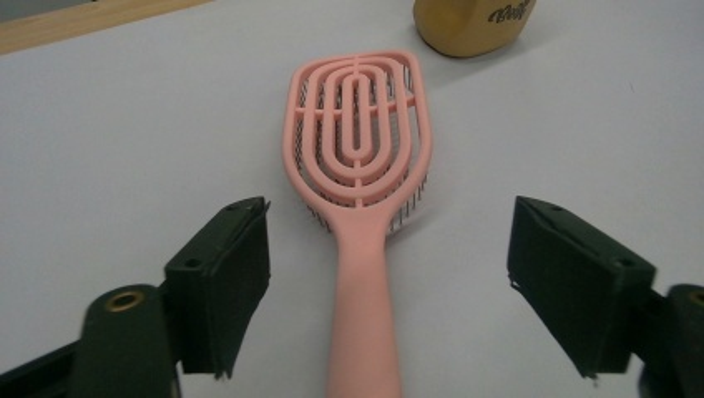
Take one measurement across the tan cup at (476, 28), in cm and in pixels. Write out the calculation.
Actual size ≈ 7.4 cm
Opposite edges: (417, 28), (522, 28)
Size in pixels = 522 - 417 = 105 px
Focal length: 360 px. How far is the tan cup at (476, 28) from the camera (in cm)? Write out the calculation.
Distance = focal length · actual size / size in pixels = 360 · 7.4 / 105 = 25.4 cm
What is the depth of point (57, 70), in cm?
25.8
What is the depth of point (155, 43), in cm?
27.5
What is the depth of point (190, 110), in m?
0.235
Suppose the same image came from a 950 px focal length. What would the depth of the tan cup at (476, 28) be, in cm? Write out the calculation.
Distance = focal length · actual size / size in pixels = 950 · 7.4 / 105 = 67.0 cm
